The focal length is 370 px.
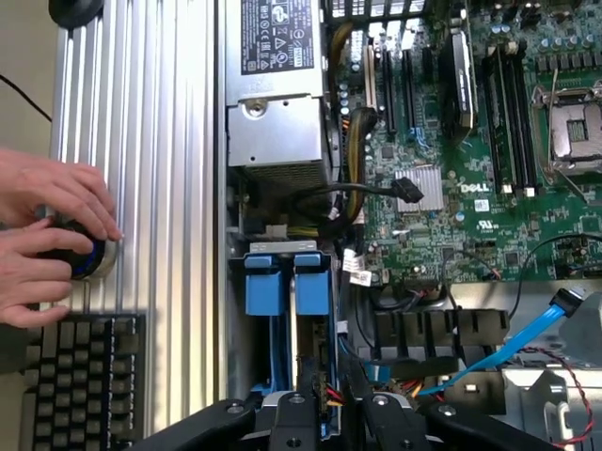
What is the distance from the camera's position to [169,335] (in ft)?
1.357

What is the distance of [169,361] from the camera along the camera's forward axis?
41.0cm

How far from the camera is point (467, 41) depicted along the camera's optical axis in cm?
31.8

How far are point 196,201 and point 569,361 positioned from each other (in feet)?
1.272

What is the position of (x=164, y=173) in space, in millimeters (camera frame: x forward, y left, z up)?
(443, 163, 68)

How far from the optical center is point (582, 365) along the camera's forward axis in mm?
273

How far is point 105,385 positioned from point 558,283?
466 millimetres

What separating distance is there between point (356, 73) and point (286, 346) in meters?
0.294

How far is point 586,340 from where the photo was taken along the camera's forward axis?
0.927ft

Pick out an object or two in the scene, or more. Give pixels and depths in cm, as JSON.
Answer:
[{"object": "black keyboard", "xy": [81, 381], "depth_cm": 37.9}, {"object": "round knob", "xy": [95, 259], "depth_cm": 41.1}]

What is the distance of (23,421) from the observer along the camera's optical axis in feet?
1.257

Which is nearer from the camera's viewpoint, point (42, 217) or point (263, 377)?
point (263, 377)

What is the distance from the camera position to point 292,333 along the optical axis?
0.805 ft

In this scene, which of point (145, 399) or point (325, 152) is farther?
point (145, 399)

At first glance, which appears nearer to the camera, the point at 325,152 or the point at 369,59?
the point at 325,152

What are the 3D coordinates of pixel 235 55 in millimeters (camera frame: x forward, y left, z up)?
(257, 45, 121)

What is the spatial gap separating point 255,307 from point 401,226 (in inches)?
7.61

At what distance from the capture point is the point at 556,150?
0.362 m
